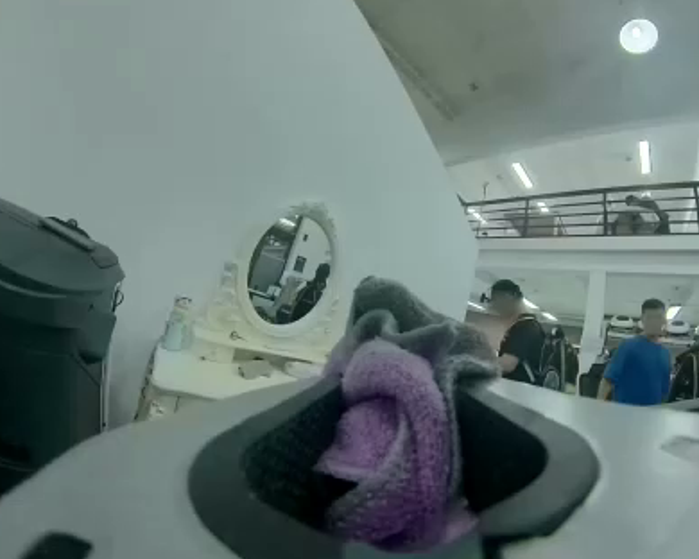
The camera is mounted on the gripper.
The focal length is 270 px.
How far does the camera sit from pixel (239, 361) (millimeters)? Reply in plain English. Looking through the camera, pixel (239, 361) is about 1146 mm away.
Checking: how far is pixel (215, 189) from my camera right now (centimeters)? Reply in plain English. Relative to the camera, pixel (215, 189) sits at a depth of 106.8 cm.
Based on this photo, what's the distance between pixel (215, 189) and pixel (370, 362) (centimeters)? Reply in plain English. In the real scene, pixel (215, 189) and pixel (370, 362) are separated by 120.1 cm, point to point.
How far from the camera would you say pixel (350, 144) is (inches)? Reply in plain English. From the viewpoint of this photo, pixel (350, 144) is 56.9 in away.
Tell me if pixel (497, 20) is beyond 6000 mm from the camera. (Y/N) N.
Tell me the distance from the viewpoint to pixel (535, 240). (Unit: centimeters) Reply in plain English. Pixel (535, 240) sits 338.5 cm from the camera.
